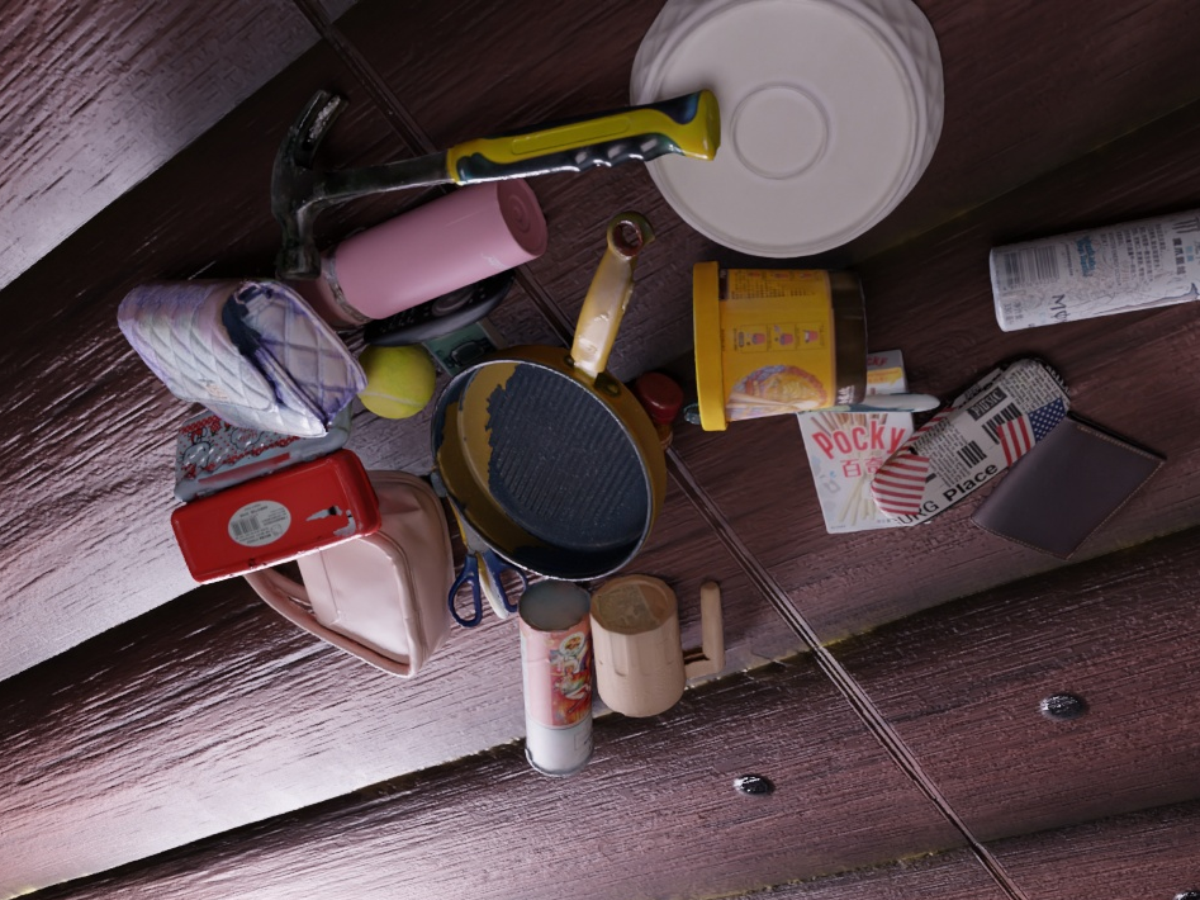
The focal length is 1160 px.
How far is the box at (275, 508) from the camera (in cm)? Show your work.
Edges: (180, 550), (373, 485)
Actual size ≈ 17.3 cm
Size in the image = √((373 − 180)² + (550 − 485)²) = 204 px
Depth = focal length × actual size / size in the image = 1160 × 17.3 / 204 = 98.4 cm
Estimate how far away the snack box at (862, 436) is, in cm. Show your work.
Edges: (869, 355), (899, 527)
Actual size ≈ 13.7 cm
Size in the image = √((899 − 869)² + (527 − 355)²) = 175 px
Depth = focal length × actual size / size in the image = 1160 × 13.7 / 175 = 90.8 cm
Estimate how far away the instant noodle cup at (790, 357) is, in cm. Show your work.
Edges: (693, 346), (866, 346)
Actual size ≈ 12.1 cm
Size in the image = 866 − 693 = 173 px
Depth = focal length × actual size / size in the image = 1160 × 12.1 / 173 = 81.1 cm
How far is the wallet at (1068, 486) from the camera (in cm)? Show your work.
Edges: (973, 519), (1163, 457)
Actual size ≈ 15.6 cm
Size in the image = √((1163 − 973)² + (519 − 457)²) = 200 px
Depth = focal length × actual size / size in the image = 1160 × 15.6 / 200 = 90.5 cm
